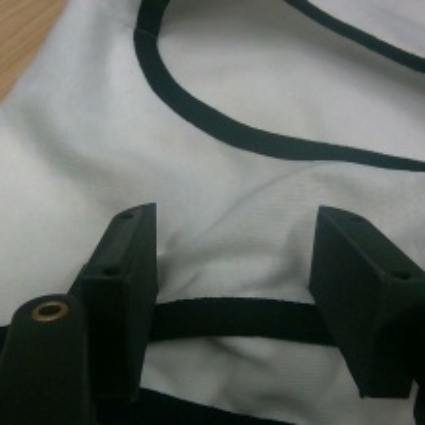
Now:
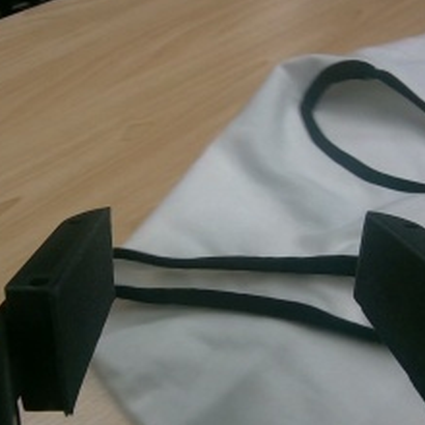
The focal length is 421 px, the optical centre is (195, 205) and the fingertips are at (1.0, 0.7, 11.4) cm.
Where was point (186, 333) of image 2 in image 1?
out of view
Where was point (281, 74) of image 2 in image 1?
out of view
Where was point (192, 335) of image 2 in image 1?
out of view
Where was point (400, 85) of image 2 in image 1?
out of view
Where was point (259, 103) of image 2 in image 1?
[60, 39]
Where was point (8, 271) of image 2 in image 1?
out of view
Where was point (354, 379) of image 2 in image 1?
out of view
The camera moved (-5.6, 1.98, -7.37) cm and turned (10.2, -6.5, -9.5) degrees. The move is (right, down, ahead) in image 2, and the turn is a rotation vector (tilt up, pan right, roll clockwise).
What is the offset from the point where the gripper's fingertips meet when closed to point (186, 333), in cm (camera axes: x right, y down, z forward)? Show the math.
Match in image 1: out of view, so can't triangulate
Estimated depth ≈ 15.9 cm
Right of the camera = (x - centre x) · depth / focal length = (186 - 195) · 15.9 / 421 = -0.3 cm
Down from the camera = (y - centre y) · depth / focal length = (333 - 205) · 15.9 / 421 = 4.8 cm
From the fingertips = (right, down, depth) - fingertips = (-0.3, 4.8, 15.9) - (1.0, 0.7, 11.4) = (-1.3, 4.1, 4.5) cm
Between the fingers? no
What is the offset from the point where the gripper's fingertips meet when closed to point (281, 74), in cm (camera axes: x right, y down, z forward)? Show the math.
Match in image 1: out of view, so can't triangulate
Estimated depth ≈ 25.6 cm
Right of the camera = (x - centre x) · depth / focal length = (281 - 195) · 25.6 / 421 = 5.2 cm
Down from the camera = (y - centre y) · depth / focal length = (74 - 205) · 25.6 / 421 = -8.0 cm
From the fingertips = (right, down, depth) - fingertips = (5.2, -8.0, 25.6) - (1.0, 0.7, 11.4) = (4.2, -8.7, 14.2) cm
Between the fingers? no
